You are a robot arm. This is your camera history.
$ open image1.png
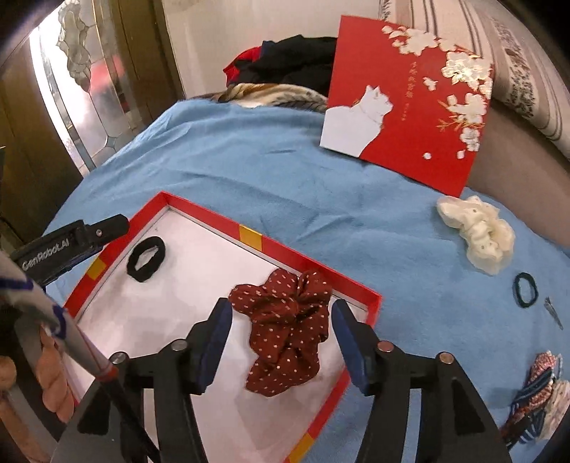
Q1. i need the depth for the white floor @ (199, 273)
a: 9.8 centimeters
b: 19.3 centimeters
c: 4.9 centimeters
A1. b: 19.3 centimeters

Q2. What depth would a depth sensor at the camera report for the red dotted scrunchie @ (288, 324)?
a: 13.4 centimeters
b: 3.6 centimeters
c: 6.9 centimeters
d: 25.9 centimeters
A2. a: 13.4 centimeters

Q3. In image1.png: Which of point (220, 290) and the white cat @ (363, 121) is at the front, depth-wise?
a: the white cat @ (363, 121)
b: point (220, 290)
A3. b: point (220, 290)

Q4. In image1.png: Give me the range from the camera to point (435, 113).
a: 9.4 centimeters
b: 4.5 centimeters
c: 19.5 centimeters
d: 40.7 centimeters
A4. c: 19.5 centimeters

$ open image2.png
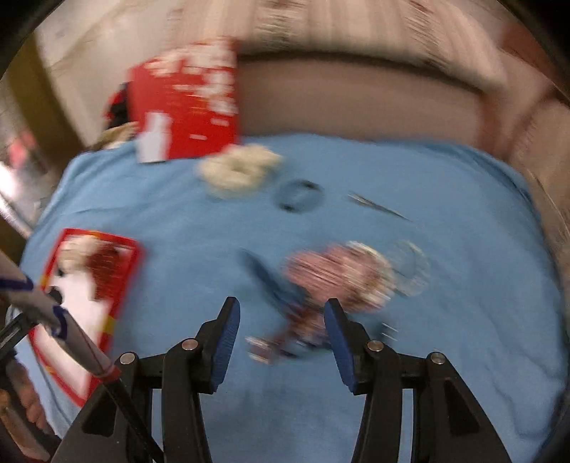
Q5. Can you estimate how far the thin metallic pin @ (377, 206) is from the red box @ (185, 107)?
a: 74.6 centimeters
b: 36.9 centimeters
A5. b: 36.9 centimeters

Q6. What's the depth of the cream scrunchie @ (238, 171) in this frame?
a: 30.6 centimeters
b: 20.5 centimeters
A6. a: 30.6 centimeters

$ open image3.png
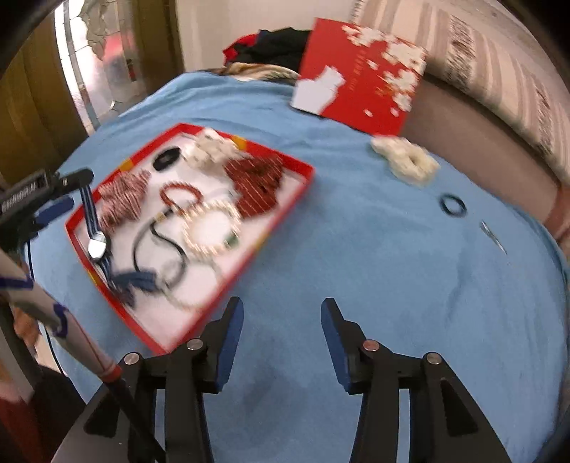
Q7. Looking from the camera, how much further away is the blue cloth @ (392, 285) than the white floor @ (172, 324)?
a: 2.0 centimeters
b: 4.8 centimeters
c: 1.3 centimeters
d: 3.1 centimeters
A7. d: 3.1 centimeters

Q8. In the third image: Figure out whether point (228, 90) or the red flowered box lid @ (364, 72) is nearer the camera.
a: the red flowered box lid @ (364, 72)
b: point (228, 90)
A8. a: the red flowered box lid @ (364, 72)

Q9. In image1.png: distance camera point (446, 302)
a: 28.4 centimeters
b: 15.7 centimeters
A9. b: 15.7 centimeters

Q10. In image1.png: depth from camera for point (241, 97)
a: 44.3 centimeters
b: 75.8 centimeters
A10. a: 44.3 centimeters

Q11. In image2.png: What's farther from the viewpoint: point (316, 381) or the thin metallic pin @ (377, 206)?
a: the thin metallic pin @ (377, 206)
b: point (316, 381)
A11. a: the thin metallic pin @ (377, 206)

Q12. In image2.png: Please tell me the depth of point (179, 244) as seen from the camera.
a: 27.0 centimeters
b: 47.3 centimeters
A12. a: 27.0 centimeters

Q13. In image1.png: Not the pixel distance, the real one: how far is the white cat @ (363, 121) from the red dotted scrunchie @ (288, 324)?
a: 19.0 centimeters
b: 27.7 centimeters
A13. b: 27.7 centimeters

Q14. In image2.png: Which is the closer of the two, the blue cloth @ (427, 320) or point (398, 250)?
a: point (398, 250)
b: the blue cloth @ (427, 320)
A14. b: the blue cloth @ (427, 320)

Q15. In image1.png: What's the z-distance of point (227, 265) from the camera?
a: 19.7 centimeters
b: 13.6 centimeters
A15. a: 19.7 centimeters

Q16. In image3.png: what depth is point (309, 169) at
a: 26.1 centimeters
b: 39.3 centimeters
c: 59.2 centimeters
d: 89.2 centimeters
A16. a: 26.1 centimeters

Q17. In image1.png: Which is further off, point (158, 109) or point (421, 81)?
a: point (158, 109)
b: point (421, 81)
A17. a: point (158, 109)

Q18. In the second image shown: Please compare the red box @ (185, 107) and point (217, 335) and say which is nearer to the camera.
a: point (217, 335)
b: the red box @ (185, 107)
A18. a: point (217, 335)

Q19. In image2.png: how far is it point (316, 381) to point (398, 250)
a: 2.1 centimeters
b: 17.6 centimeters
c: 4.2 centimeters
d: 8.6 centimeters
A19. b: 17.6 centimeters

